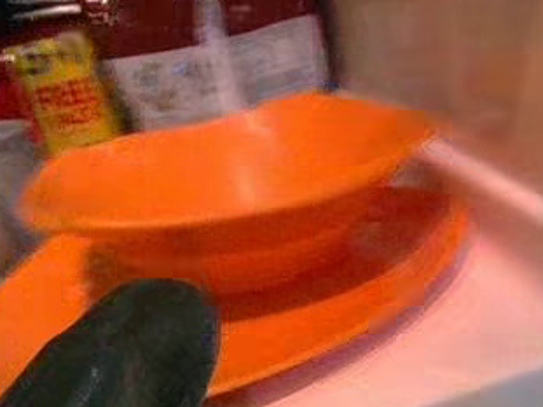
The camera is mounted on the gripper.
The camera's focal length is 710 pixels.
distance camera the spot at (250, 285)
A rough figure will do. 30 cm
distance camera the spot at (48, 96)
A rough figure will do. 52 cm
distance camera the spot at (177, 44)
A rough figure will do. 51 cm
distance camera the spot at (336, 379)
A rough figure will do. 25 cm
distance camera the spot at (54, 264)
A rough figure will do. 35 cm
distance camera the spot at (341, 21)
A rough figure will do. 48 cm
